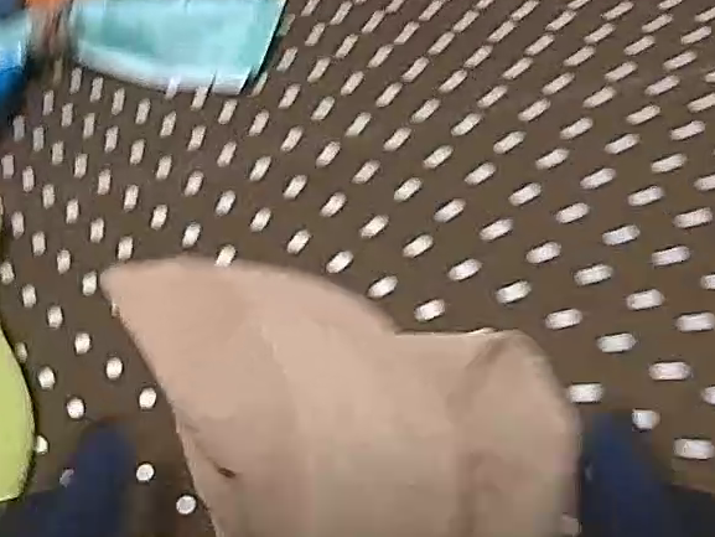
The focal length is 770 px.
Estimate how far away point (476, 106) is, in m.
0.186
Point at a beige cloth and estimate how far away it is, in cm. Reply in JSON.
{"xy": [381, 454], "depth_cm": 11.3}
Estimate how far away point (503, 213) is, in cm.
16.4
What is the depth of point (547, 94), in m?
0.184
